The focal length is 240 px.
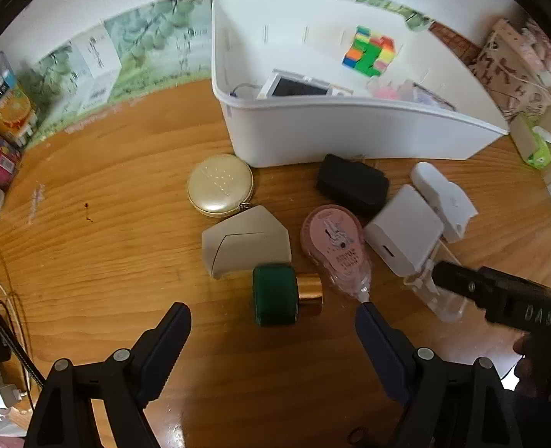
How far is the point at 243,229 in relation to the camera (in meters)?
0.16

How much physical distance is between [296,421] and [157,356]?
0.14 metres

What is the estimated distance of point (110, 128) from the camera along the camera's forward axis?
21.6 cm

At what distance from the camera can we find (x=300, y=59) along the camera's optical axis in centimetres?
26.4

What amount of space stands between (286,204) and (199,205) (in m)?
0.07

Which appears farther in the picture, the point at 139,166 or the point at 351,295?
the point at 139,166

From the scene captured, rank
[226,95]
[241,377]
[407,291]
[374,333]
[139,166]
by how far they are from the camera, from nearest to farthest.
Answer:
[374,333]
[226,95]
[241,377]
[407,291]
[139,166]

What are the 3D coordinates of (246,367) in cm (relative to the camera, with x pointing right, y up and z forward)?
(-2.2, -10.6, 15.2)

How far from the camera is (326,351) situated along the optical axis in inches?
6.26

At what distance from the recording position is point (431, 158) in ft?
0.73

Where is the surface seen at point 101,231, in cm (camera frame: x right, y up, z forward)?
(-16.1, -0.4, 17.7)

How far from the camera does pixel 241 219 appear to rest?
16.4 cm

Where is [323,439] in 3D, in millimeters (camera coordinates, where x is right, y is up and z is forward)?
(41, -177, 132)

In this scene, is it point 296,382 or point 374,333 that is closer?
point 374,333

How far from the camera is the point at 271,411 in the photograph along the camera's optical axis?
141mm

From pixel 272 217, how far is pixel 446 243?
0.18m

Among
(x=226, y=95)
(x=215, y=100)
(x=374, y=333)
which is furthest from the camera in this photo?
(x=215, y=100)

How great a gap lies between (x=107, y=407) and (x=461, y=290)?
0.18 meters

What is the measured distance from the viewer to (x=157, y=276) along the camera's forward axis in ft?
0.55

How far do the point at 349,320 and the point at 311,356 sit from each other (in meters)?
0.04

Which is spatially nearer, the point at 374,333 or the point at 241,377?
the point at 374,333

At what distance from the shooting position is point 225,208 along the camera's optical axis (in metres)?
0.17

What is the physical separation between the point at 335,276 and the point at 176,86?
275 mm
